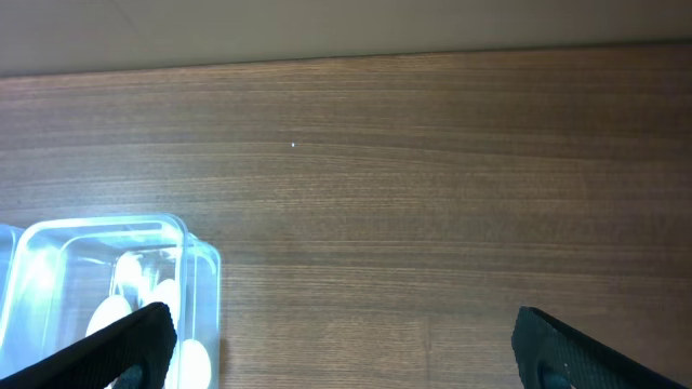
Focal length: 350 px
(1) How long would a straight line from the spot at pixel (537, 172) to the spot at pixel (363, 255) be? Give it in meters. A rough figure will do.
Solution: I get 0.20 m.
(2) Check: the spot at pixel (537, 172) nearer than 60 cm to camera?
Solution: yes
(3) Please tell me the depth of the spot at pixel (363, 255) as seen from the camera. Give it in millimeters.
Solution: 345 mm, roughly.
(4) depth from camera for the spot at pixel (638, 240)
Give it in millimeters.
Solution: Estimated at 339 mm.
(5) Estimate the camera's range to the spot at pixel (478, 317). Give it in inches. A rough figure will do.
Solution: The depth is 13 in.
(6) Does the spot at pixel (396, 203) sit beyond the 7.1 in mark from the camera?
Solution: yes
